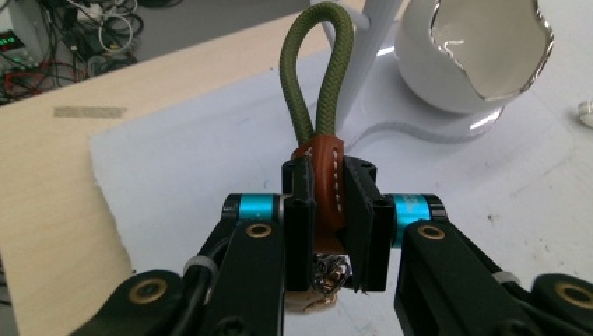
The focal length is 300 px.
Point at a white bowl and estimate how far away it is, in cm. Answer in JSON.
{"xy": [483, 53], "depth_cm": 31.7}
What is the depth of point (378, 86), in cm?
32.2
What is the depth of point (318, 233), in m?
0.093
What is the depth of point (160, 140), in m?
0.283
